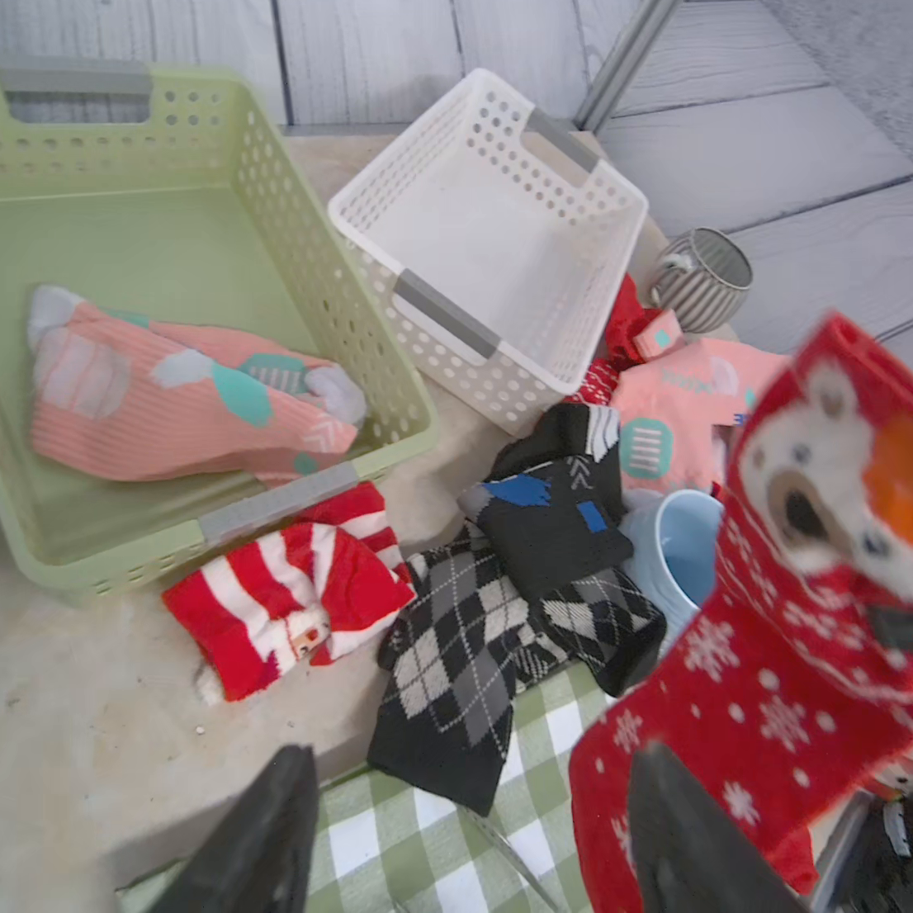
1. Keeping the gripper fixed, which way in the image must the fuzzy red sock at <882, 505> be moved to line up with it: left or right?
left
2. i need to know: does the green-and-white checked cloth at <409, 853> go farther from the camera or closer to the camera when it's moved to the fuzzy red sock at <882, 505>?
closer
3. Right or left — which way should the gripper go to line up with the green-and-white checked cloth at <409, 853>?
left
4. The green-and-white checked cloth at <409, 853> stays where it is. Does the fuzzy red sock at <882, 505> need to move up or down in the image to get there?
down
